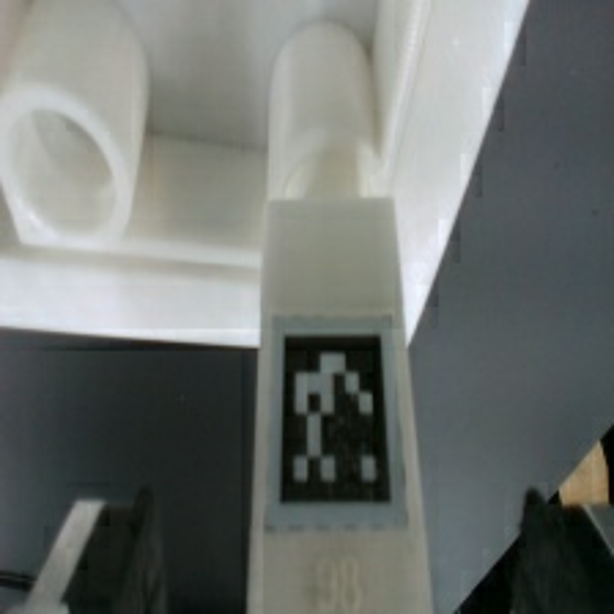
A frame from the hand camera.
Question: How far from the camera would you say pixel <185, 489> is?
(A) 14.5 centimeters (B) 26.8 centimeters (C) 49.5 centimeters (D) 91.5 centimeters
Answer: (B)

Question: Estimate the camera's range to pixel <467, 354>.
(A) 21.0 centimeters (B) 10.7 centimeters
Answer: (A)

Question: Could you estimate how much farther pixel <475, 212> is from the camera than pixel <28, 50>?
(A) 6.0 centimeters (B) 9.6 centimeters
Answer: (A)

Question: Please give distance of pixel <475, 212> from pixel <28, 50>.
(A) 27.4 centimeters (B) 4.0 centimeters (C) 7.7 centimeters (D) 14.5 centimeters
Answer: (D)

Question: what depth is pixel <9, 91> at
(A) 10.1 centimeters (B) 5.5 centimeters
Answer: (A)

Question: Please give distance of pixel <467, 354> from pixel <119, 119>.
(A) 16.5 centimeters (B) 7.9 centimeters
Answer: (A)

Question: For this image, is the camera closer to pixel <119, 119> or not, when compared with pixel <593, 267>?
(A) Yes (B) No
Answer: (A)

